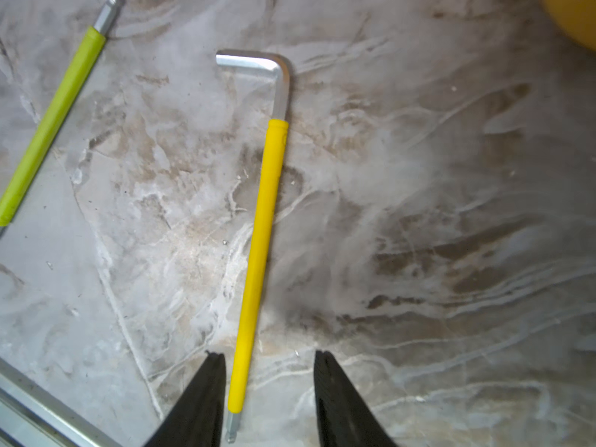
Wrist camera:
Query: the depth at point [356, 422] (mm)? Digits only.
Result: 64
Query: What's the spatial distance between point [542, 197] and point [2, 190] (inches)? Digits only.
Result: 11.0
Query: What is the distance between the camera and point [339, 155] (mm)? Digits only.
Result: 117
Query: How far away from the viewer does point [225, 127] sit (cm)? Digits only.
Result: 11.9
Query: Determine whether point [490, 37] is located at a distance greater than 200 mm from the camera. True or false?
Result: false
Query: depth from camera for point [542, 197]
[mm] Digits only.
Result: 114
